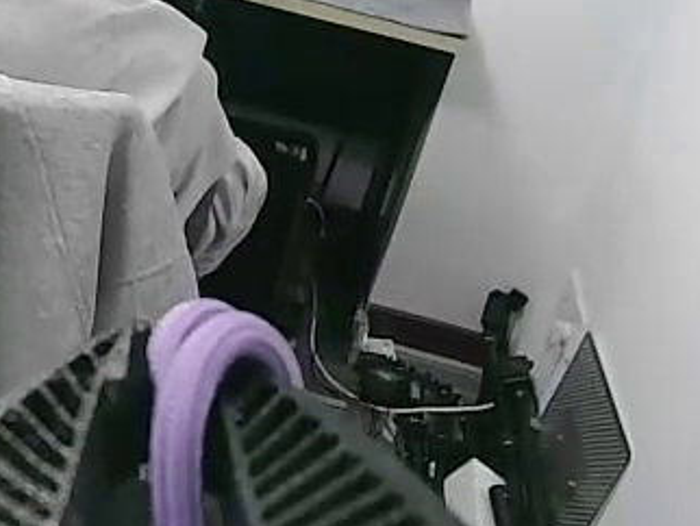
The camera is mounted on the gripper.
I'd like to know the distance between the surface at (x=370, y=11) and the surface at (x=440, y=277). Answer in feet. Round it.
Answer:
2 ft
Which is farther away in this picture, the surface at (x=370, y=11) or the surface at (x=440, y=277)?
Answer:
the surface at (x=440, y=277)
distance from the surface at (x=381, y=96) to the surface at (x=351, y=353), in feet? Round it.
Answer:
2 ft
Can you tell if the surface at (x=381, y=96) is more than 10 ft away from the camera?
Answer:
no
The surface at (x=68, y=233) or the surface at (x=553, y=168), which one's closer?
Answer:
the surface at (x=68, y=233)
